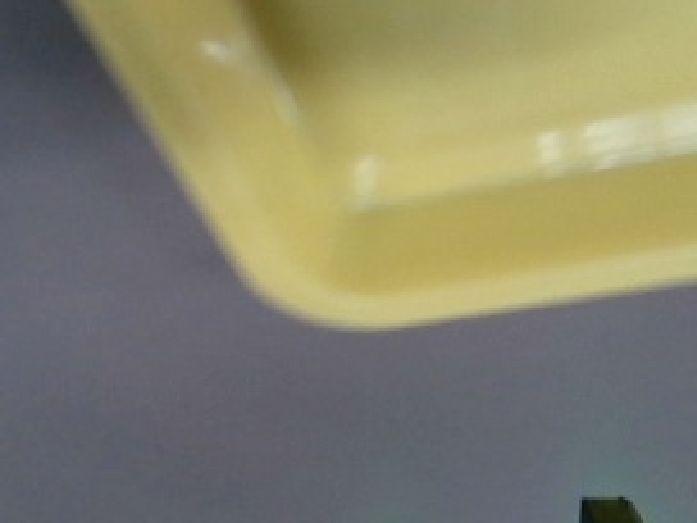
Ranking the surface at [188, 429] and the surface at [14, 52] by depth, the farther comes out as the surface at [188, 429].
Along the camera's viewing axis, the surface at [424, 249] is 0.298 meters out.
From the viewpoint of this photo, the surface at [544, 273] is 0.285 meters away.
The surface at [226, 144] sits 0.252 meters from the camera.
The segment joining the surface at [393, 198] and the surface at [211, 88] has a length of 0.078 meters.
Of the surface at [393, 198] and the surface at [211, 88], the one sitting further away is the surface at [393, 198].
